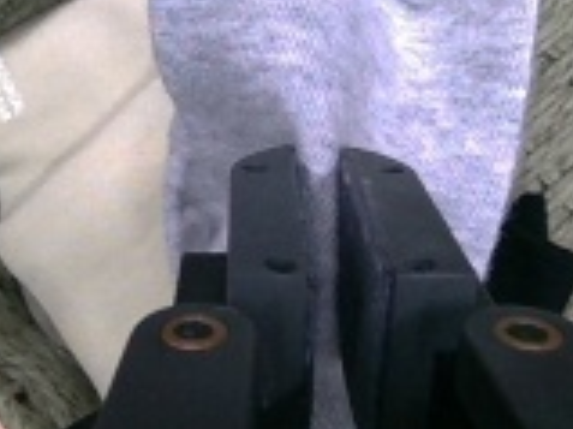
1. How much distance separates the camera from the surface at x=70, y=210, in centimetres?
Roughly 18.9 centimetres.
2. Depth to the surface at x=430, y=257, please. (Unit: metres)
Approximately 0.088 metres.
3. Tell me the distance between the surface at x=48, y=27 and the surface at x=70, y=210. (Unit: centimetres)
It comes to 5.6 centimetres.
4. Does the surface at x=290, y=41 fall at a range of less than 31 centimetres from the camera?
Yes.
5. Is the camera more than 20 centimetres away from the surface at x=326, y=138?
No.
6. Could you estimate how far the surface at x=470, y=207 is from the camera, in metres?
The surface at x=470, y=207 sits about 0.148 metres away.
